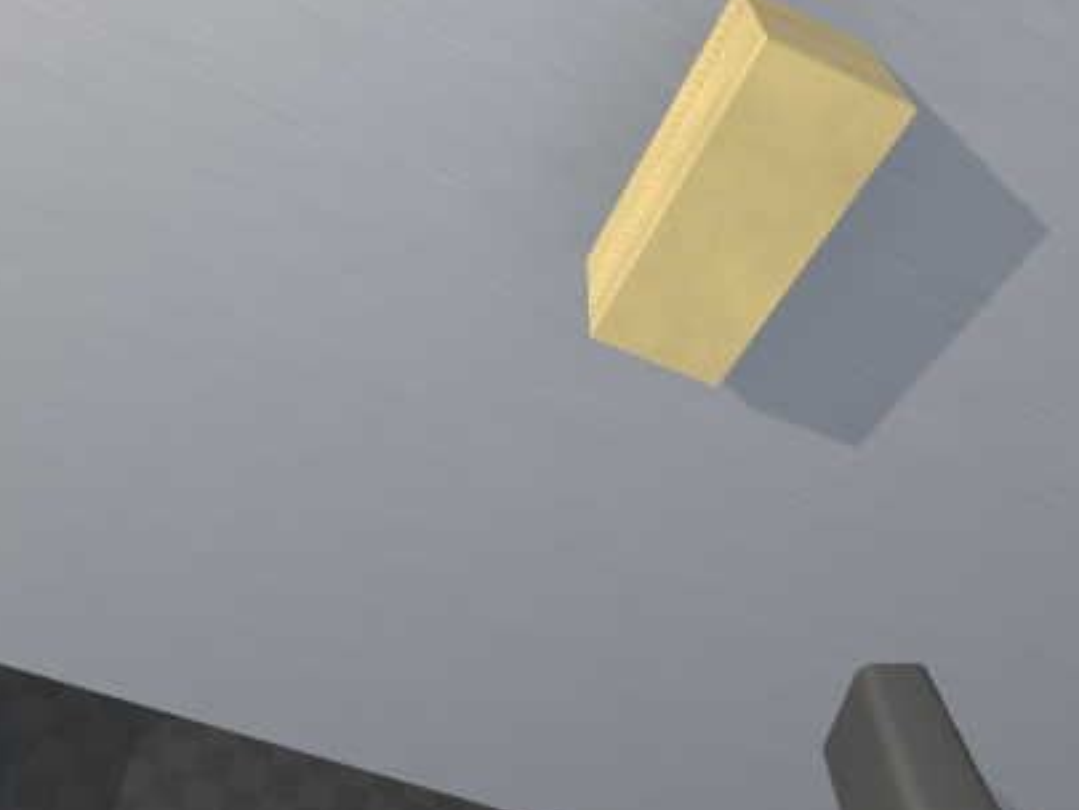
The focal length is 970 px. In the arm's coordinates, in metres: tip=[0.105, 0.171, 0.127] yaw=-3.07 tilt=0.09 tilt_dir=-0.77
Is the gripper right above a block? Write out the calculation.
Block: pixel (739, 185)
Going straight down, the gripper lands at: (486, 188)
Gap right in the picture: about 0.053 m
Gap up in the picture: about 0.019 m
Picture right, in the arm's axes = (cos(yaw), sin(yaw)) = (cos(-3.07), sin(-3.07)) = (-0.997, -0.072)
Picture up, in the arm's axes = (-sin(yaw), cos(yaw)) = (0.072, -0.997)
Move = gap right * picture right + gap up * picture up = 0.053 * (-0.997, -0.072) + 0.019 * (0.072, -0.997) = (-0.051, -0.023) m
Goal = tip + move = (0.105, 0.171) + (-0.051, -0.023) = (0.054, 0.148) m
Length of the move = sqrt((-0.051)^2 + (-0.023)^2) = 0.056 m
Lined up (within 0.02 m)? 0.056 >= 0.02, so no
